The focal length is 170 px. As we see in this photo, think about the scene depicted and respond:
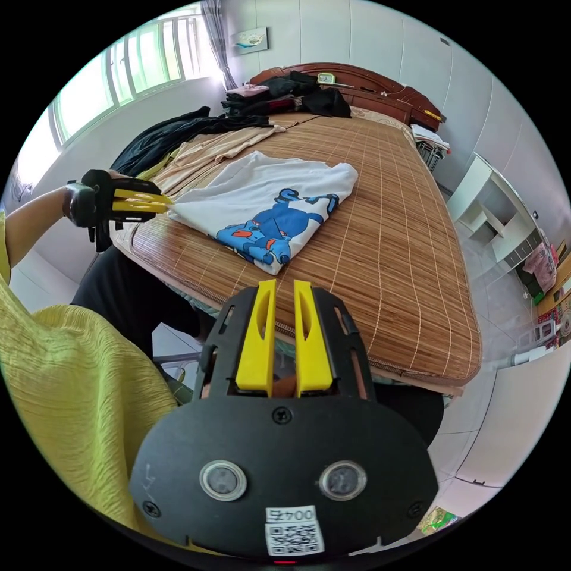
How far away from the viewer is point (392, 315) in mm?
287

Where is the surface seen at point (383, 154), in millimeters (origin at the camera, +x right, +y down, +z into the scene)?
(633, -867, 753)

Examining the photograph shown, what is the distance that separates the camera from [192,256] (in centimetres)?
36.5

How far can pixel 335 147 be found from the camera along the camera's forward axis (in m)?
0.76

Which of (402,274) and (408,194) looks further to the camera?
(408,194)

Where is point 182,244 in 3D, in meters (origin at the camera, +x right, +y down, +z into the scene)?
(-0.269, -0.119, 0.383)

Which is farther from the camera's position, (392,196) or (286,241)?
(392,196)

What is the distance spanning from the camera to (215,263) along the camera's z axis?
351mm

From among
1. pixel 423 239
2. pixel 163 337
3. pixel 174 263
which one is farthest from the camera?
pixel 163 337

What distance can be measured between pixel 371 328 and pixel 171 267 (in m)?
0.47

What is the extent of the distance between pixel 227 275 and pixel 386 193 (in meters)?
0.68

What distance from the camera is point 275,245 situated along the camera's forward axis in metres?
0.35

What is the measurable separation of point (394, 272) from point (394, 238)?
0.14 meters

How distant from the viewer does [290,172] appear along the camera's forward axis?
55.5 centimetres

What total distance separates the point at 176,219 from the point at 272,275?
37.0 centimetres

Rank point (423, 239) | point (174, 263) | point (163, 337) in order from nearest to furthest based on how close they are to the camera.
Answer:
point (174, 263) → point (423, 239) → point (163, 337)

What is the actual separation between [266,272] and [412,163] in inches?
50.29

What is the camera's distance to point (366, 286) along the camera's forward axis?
32.2 cm

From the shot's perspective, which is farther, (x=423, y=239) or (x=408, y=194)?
(x=408, y=194)

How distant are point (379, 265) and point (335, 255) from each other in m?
0.12

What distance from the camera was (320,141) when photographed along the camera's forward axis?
79.7 cm

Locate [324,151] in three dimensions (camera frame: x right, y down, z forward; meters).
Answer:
(0.217, -0.760, 0.719)

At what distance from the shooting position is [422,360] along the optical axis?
24.8 cm
